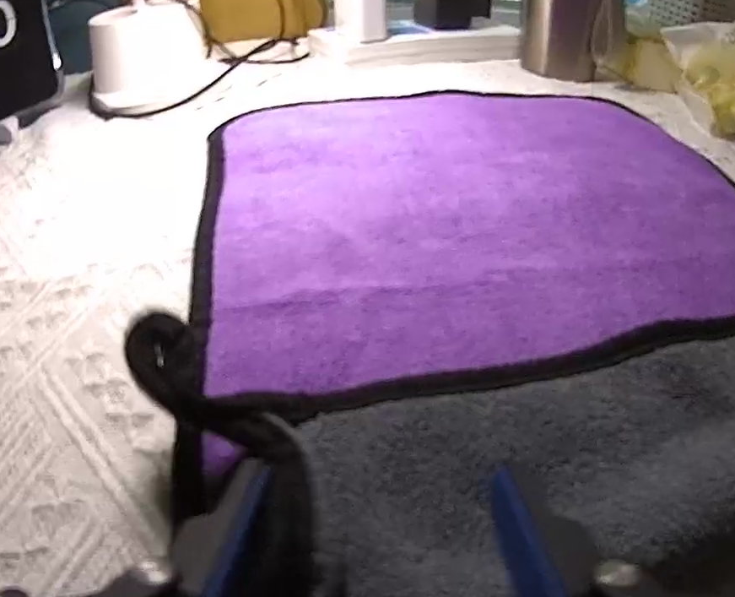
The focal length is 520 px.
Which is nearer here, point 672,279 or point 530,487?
point 530,487

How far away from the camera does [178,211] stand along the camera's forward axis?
0.226 meters

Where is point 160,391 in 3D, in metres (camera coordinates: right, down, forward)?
(-0.058, 0.025, 0.134)

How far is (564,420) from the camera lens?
127 millimetres

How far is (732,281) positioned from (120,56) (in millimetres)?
410

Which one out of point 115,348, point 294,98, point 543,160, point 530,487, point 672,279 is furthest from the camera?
point 294,98

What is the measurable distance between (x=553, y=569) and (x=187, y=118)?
0.321 metres

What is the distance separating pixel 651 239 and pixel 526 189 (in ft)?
0.207

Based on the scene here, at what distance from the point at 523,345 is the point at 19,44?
0.429 meters

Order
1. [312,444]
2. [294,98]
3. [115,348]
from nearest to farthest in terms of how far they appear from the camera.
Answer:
[312,444], [115,348], [294,98]

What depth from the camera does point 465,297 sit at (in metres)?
0.176

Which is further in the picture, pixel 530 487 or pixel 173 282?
pixel 173 282

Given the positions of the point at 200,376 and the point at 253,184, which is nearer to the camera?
the point at 200,376

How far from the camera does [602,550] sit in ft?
0.309

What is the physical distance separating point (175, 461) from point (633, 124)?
340 mm

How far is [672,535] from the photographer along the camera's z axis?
9.5 centimetres

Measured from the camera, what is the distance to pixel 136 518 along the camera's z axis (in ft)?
0.386

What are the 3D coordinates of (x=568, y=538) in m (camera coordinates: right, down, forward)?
(0.035, 0.041, 0.078)

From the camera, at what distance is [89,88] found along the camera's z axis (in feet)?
1.259

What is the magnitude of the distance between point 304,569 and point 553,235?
0.545ft

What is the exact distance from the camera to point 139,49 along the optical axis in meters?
0.329

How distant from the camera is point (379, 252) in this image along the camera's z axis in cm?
19.5

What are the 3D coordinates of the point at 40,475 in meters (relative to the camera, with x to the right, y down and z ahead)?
(-0.097, 0.050, 0.124)
